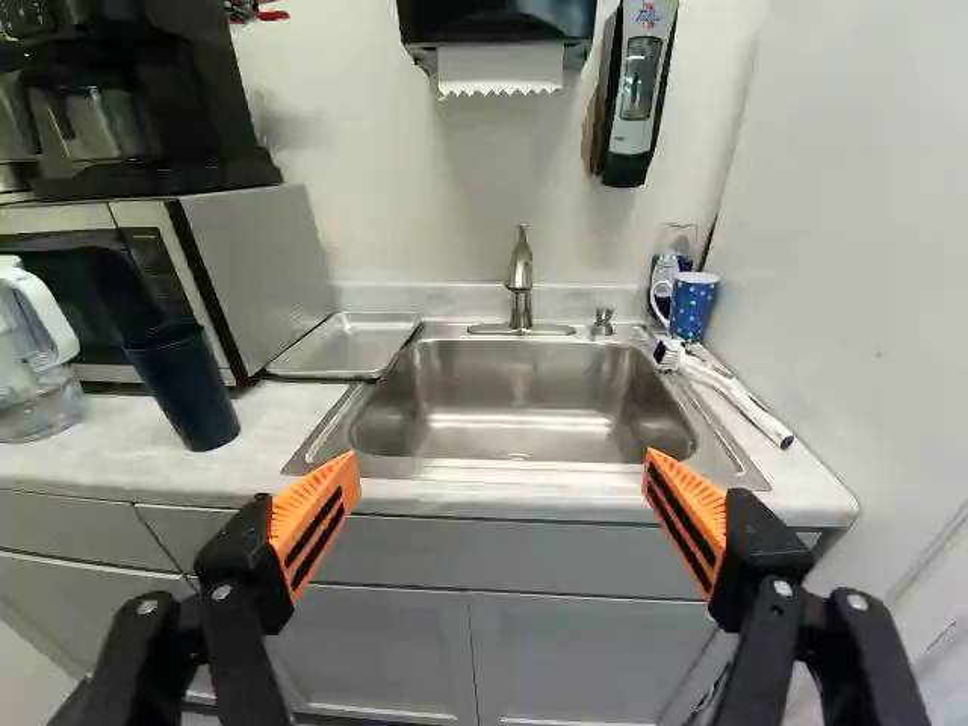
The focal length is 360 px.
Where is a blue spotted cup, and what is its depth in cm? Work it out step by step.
Position in the image: (693, 288)
Edges: (650, 291), (710, 311)
Size in pixels = sqrt((710 - 650)^2 + (311 - 291)^2) = 63 px
Real size: about 13.7 cm
Distance from the camera = focal length * real size / size in pixels = 360 * 13.7 / 63 = 78.3 cm
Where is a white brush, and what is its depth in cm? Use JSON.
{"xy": [670, 354], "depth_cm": 68.0}
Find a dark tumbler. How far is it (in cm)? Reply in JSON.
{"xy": [173, 359], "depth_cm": 43.8}
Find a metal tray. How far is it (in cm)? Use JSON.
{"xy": [354, 347], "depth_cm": 80.1}
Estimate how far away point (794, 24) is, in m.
0.53
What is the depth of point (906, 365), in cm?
36.2
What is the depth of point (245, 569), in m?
0.11
